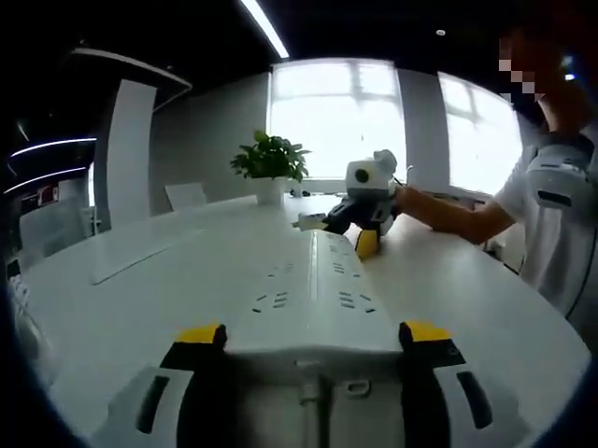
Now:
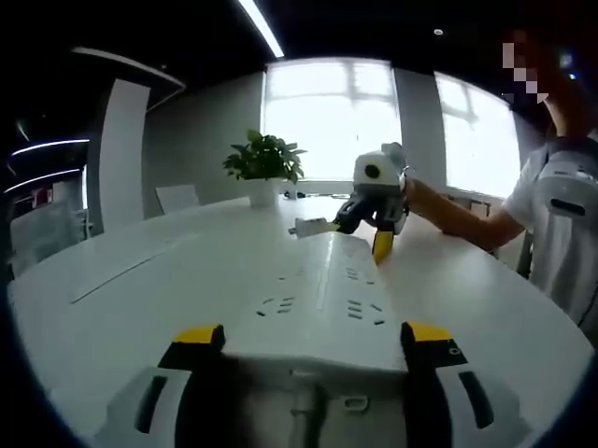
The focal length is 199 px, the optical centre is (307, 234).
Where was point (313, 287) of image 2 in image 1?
[306, 262]
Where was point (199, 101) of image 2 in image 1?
[206, 101]
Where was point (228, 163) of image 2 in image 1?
[235, 163]
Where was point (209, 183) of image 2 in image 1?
[216, 181]
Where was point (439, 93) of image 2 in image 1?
[443, 94]
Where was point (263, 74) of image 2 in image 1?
[269, 74]
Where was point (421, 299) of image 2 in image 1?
[400, 279]
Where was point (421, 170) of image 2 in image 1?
[424, 170]
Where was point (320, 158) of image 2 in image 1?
[325, 158]
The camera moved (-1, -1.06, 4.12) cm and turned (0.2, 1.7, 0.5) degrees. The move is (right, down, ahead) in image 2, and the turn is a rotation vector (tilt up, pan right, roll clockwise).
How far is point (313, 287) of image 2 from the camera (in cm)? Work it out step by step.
Same point in image 1: (306, 262)
Lens distortion: small
Corrected for the turn = (306, 262) rotated by (-0.2, -1.7, -0.5) degrees = (300, 263)
Shift in y = 263 - 287 = -24 px
Pixels from centre = 263 - 234 = 29 px
Depth = (focal length * move down - pixels from centre * move ahead) / shift = (199 * (-1.06) - 29 * 4.12) / (-24) = (-210.94 - 119.48) / (-24) = -330.42 / (-24) = 13.8 cm
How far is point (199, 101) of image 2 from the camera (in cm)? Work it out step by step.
Same point in image 1: (206, 101)
Lens distortion: too large to triangulate
Depth by eye ~ 201.4 cm
